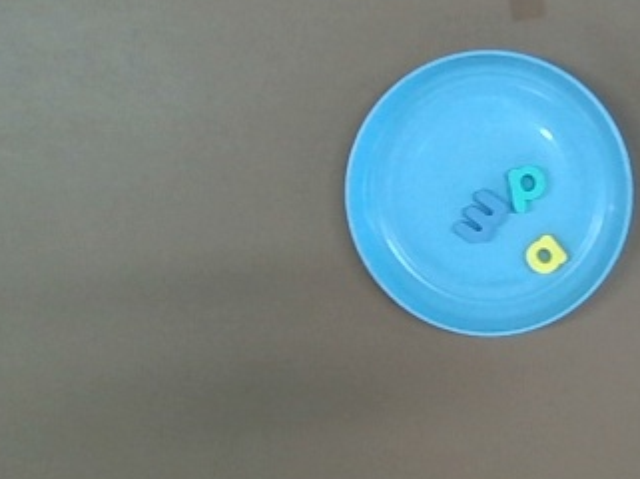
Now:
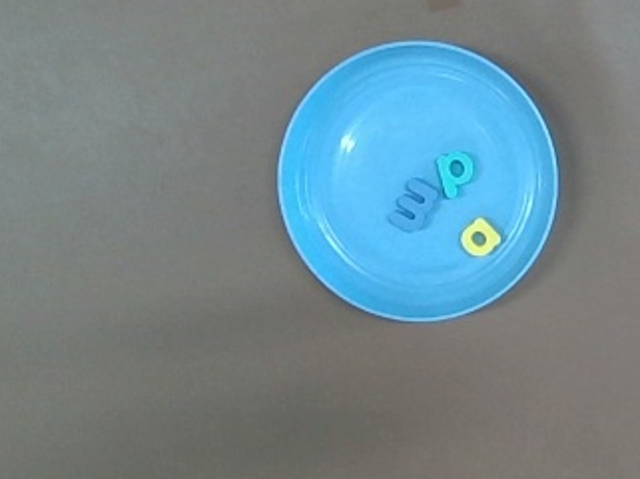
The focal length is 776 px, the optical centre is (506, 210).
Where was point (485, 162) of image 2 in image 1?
[557, 179]
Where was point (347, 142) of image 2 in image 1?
[418, 148]
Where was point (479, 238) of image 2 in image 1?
[544, 255]
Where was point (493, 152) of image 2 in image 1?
[566, 169]
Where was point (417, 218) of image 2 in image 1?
[483, 230]
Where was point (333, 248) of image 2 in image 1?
[395, 254]
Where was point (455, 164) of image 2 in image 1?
[526, 178]
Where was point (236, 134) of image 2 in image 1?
[304, 131]
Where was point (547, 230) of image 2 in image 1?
[615, 254]
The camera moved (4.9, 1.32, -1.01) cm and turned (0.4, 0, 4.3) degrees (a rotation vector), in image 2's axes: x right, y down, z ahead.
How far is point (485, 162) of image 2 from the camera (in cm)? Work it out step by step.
In image 1: (557, 179)
Lens distortion: small
With the camera's turn undone = (557, 179) rotated by (-0.4, 0, -4.3) degrees = (555, 181)
Disparity in x = 555 - 485 = 70 px
Pixels from centre = 555 - 506 = 49 px
Depth = (focal length * move right - pixels from centre * move ahead) / disparity = (776 * 4.9 - 49 * (-1.01)) / 70 = (3802.4 - (-49.49)) / 70 = 3851.89 / 70 = 55.0 cm
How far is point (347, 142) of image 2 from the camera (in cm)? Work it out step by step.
In image 1: (418, 148)
Lens distortion: small
With the camera's turn undone = (418, 148) rotated by (-0.4, 0, -4.3) degrees = (414, 160)
Disparity in x = 414 - 347 = 67 px
Pixels from centre = 414 - 506 = -92 px
Depth = (focal length * move right - pixels from centre * move ahead) / disparity = (776 * 4.9 - (-92) * (-1.01)) / 67 = (3802.4 - 92.92) / 67 = 3709.48 / 67 = 55.4 cm
